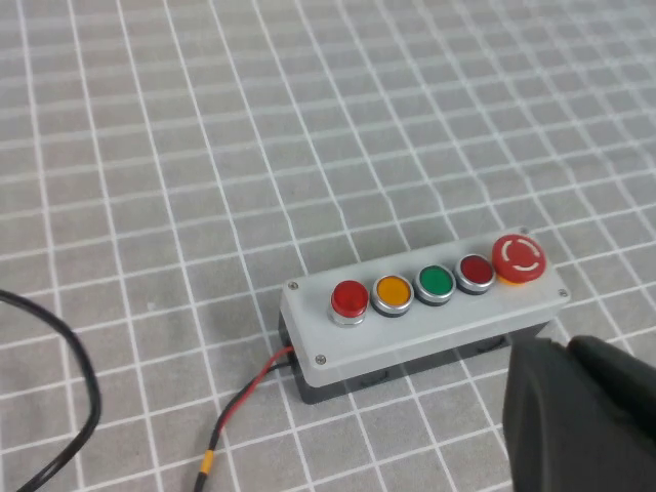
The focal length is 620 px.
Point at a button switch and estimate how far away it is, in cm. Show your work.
Location: (475, 272)
Edges: (469, 255), (480, 293)
Apparent size = sqrt((480 - 469)**2 + (293 - 255)**2) = 40 px
True size ~ 2.9 cm
Depth = focal length * true size / apparent size = 620 * 2.9 / 40 = 45.0 cm
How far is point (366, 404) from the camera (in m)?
0.467
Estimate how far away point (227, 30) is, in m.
0.714
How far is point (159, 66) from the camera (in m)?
0.668
